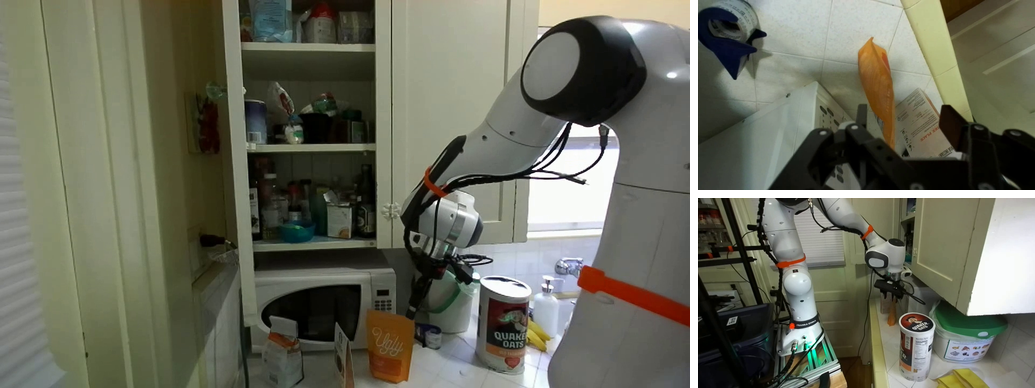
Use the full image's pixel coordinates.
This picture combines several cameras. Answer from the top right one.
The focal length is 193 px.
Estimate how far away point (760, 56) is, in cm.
30.6
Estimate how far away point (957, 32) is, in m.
1.151
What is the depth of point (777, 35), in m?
0.291
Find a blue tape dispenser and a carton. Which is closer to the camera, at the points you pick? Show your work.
Blue tape dispenser: at (730, 45), depth ≈ 23.7 cm
Carton: at (922, 127), depth ≈ 35.3 cm
Comparison: 23.7 < 35.3
Answer: blue tape dispenser
